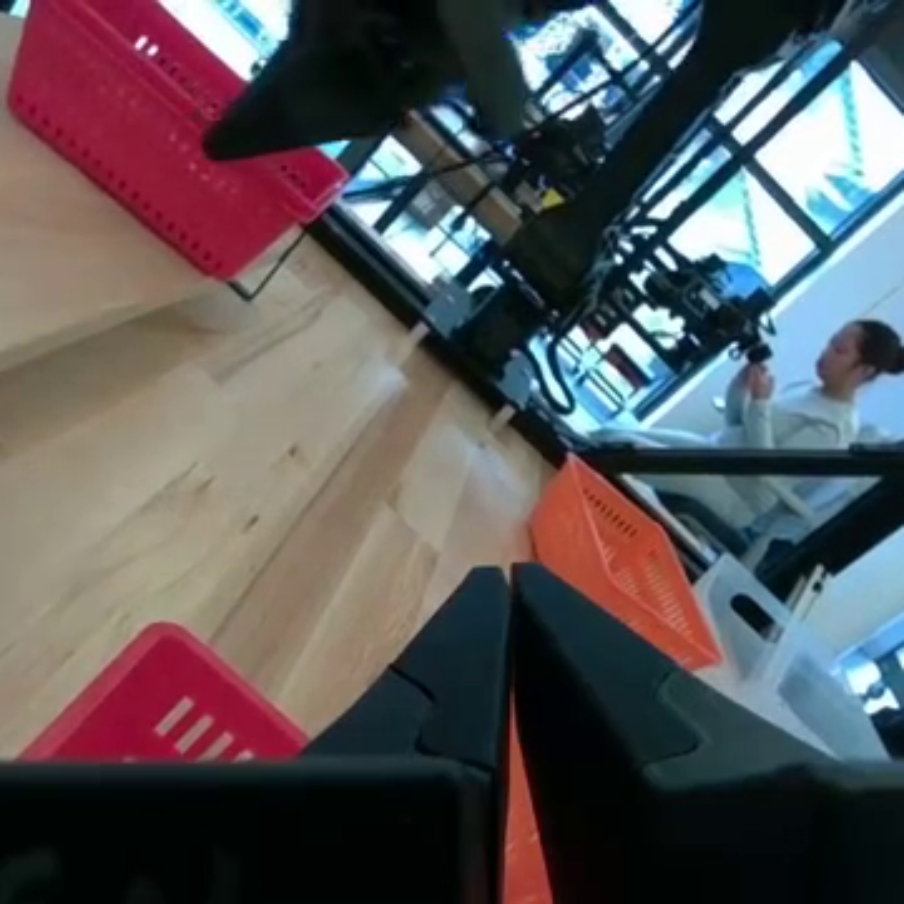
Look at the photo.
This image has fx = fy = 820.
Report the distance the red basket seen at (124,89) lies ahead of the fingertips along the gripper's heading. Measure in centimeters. approx. 31.8 cm
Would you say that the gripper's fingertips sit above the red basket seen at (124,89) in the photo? no
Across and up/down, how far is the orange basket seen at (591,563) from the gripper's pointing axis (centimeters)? right by 8.8 cm; down by 17.5 cm
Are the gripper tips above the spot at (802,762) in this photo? yes
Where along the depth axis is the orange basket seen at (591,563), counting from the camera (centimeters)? approx. 50.1 cm
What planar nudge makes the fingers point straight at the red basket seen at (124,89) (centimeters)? left by 15.5 cm; up by 9.0 cm
